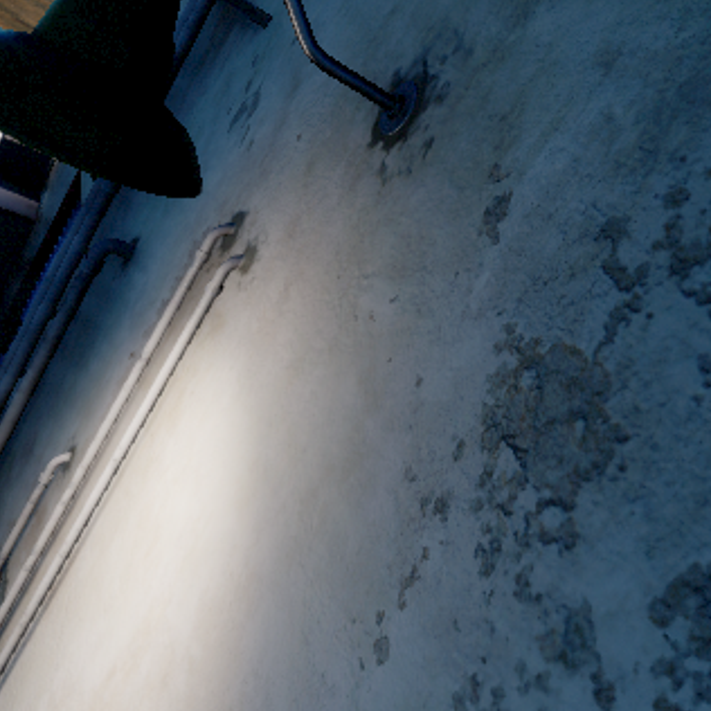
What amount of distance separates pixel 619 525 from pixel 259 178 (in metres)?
1.44

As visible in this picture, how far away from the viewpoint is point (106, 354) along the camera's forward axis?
257cm

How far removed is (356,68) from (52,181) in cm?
476

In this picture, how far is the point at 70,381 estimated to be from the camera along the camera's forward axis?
2.87 metres

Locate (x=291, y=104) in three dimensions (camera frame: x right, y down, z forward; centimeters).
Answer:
(-17, -67, 189)

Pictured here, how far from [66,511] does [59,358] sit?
3.42ft

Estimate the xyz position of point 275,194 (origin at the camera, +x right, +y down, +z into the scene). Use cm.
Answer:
(-19, -40, 177)

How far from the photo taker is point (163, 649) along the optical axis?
1479mm

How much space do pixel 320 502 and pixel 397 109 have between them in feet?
2.41

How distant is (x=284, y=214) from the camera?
1.68 meters

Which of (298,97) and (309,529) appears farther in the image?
(298,97)

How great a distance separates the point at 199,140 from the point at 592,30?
1.84 metres

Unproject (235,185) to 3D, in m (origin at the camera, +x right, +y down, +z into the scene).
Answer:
(-0.34, -0.49, 2.05)

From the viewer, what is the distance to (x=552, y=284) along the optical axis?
0.88 meters

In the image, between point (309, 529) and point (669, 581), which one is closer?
point (669, 581)

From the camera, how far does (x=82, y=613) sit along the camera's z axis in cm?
192

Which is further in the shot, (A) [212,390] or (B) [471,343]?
(A) [212,390]

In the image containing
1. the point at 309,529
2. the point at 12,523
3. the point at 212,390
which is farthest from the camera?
the point at 12,523

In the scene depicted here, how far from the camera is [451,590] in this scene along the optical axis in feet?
2.90

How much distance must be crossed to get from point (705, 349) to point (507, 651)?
38 cm

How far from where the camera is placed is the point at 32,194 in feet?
19.0

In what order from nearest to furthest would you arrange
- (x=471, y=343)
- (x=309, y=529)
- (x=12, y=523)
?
(x=471, y=343) < (x=309, y=529) < (x=12, y=523)

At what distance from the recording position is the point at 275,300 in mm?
1565
